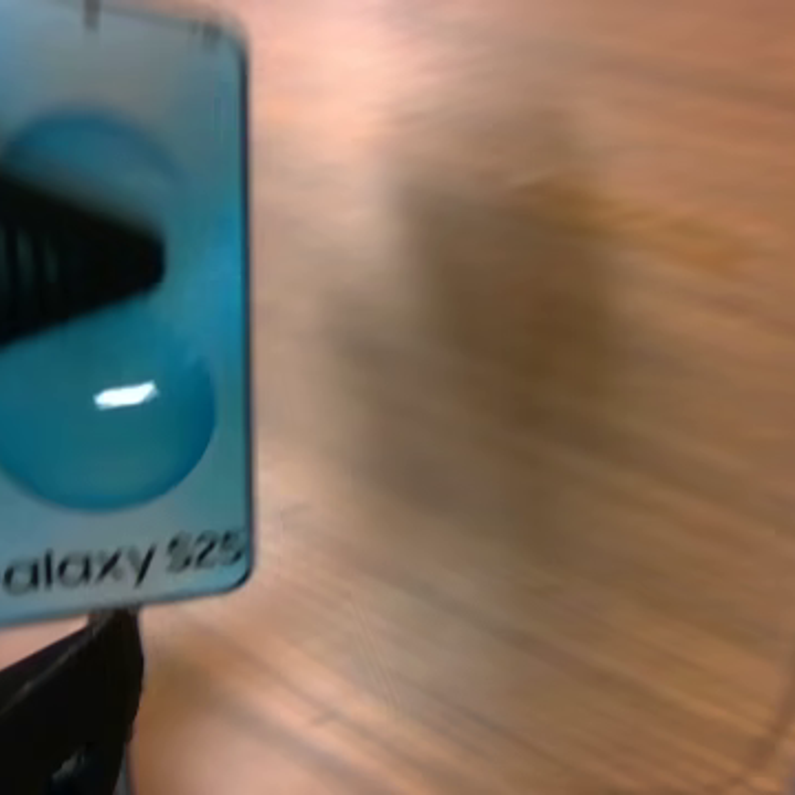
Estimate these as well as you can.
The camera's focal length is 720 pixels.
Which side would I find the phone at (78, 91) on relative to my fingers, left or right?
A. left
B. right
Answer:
A.
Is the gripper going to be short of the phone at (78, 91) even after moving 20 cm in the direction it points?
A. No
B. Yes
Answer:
A.
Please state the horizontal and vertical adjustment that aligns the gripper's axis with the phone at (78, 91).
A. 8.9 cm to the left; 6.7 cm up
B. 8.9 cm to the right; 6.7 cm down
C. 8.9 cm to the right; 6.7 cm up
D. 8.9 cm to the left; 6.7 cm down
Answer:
A.
